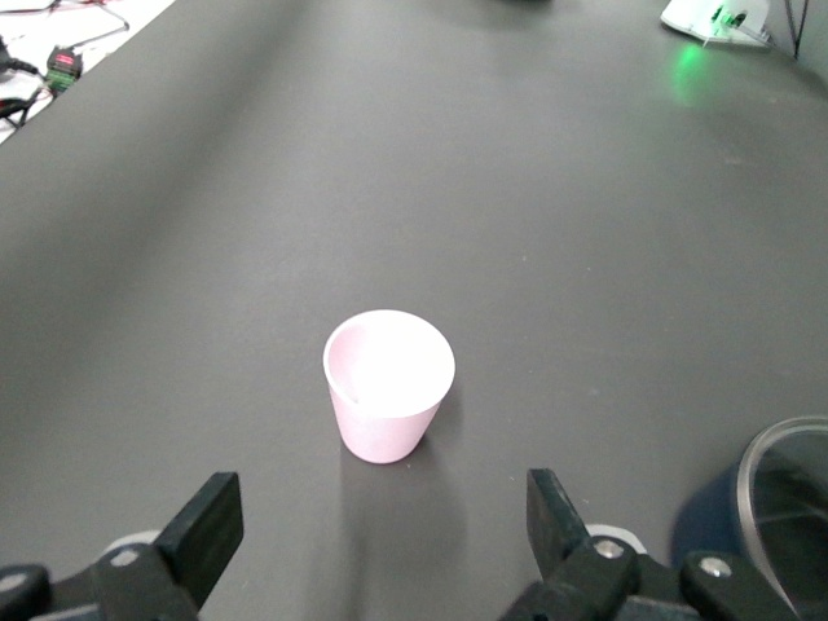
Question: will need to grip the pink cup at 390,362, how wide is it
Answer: 7.3 cm

